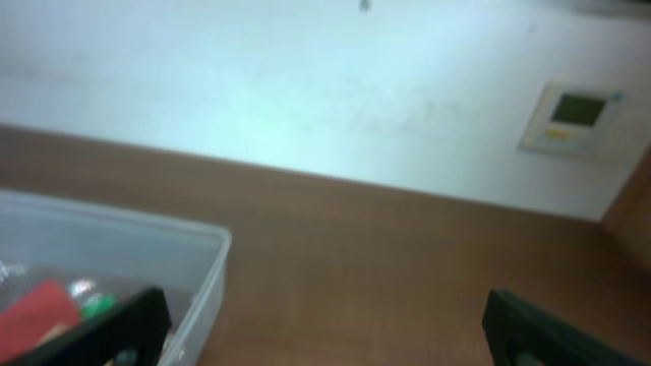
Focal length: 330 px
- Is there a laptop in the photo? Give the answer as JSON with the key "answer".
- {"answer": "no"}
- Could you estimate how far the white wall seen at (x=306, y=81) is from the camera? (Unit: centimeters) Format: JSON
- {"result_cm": 62.5}
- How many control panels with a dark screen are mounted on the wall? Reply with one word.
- One
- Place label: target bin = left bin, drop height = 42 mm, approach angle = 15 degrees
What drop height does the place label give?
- 42 mm
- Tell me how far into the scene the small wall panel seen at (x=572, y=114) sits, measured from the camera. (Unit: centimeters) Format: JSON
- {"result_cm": 59.8}
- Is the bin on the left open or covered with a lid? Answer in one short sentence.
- The bin is open at the top.
